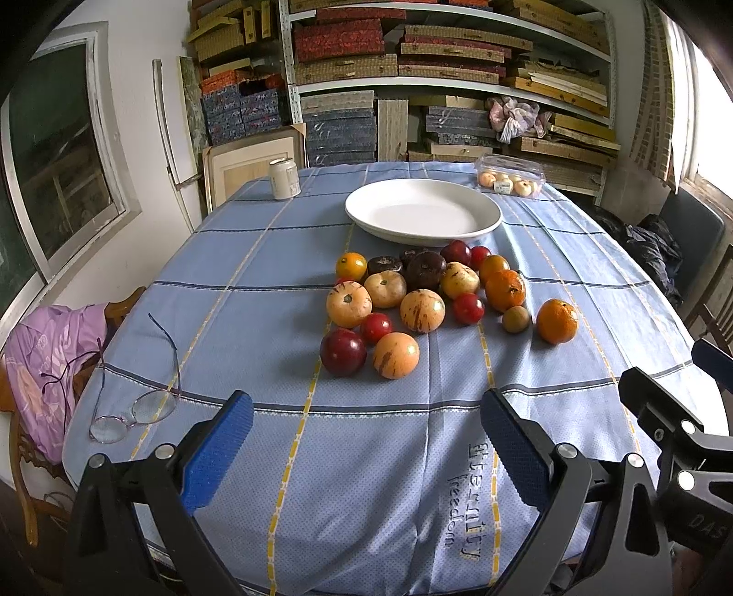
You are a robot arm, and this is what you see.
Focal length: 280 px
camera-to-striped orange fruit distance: 23.0 centimeters
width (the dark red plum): 4.0 centimeters
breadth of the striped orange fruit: 3.9 centimeters
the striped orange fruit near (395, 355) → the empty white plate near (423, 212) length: 33.2 centimeters
